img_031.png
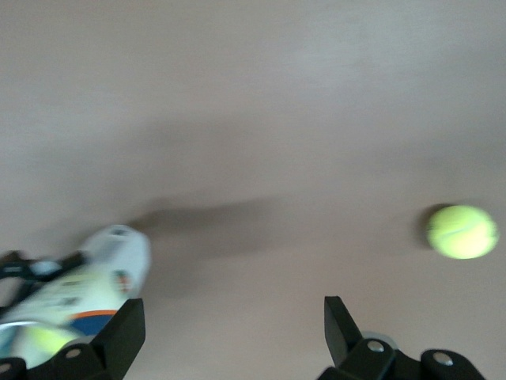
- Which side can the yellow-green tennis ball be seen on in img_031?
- Right
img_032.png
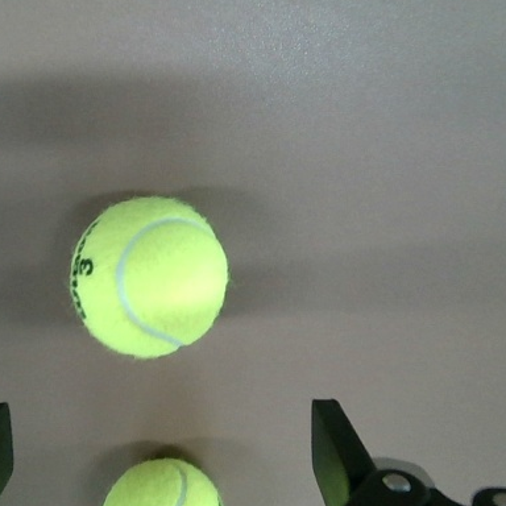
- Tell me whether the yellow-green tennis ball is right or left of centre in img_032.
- Left
